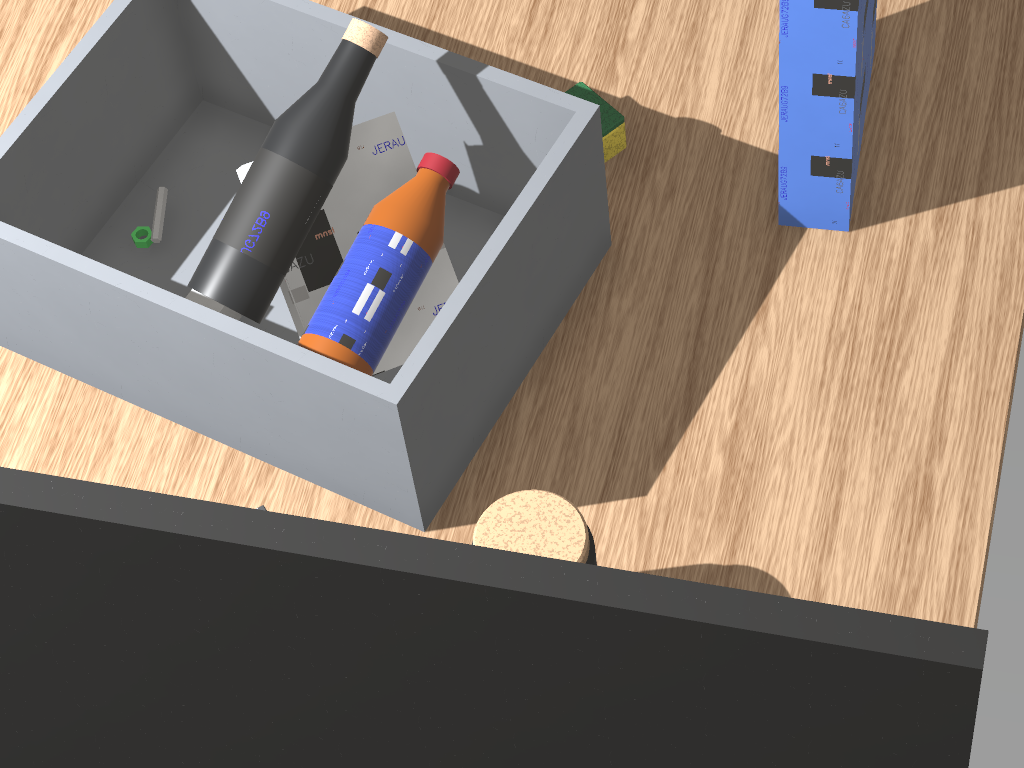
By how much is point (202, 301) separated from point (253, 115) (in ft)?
0.713

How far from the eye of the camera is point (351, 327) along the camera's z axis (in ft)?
5.883

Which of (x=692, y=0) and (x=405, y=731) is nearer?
(x=405, y=731)

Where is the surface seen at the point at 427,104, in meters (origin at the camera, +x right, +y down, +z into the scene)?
(-0.066, -0.219, 1.950)

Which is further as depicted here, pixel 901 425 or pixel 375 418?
pixel 901 425

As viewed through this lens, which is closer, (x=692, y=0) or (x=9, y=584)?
(x=9, y=584)

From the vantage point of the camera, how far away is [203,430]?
1919 mm

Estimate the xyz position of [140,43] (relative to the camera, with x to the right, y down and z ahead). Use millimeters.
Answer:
(-298, -273, 1997)

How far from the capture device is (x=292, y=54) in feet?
6.538

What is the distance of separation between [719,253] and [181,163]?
46.0cm

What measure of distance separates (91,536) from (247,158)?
91.9cm

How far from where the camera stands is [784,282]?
1.961 metres

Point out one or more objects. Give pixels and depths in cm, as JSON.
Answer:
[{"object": "bottle", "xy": [288, 183], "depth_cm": 180.0}]

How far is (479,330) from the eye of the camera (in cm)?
180.7

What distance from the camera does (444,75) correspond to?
190.7cm

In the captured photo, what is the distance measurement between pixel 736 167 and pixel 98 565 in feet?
3.071

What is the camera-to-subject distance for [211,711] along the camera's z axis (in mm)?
1334

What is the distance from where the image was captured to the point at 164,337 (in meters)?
1.824
